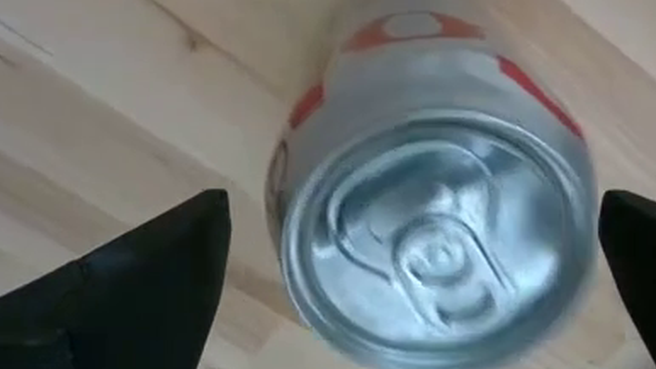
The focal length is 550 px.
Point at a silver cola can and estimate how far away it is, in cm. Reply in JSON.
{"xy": [432, 182], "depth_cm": 9.2}
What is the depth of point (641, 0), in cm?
19.9
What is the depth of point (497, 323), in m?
0.102
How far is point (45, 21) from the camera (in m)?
0.202
